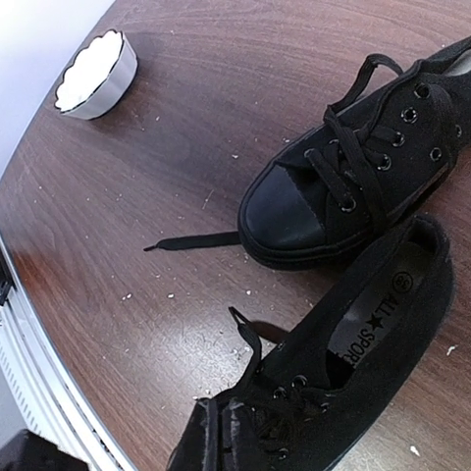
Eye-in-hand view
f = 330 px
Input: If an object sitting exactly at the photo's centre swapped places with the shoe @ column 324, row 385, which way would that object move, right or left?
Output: right
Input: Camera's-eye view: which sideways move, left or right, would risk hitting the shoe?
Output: right
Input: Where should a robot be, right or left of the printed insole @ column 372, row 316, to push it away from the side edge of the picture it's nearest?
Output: right
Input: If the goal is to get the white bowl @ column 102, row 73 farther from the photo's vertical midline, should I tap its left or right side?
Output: right
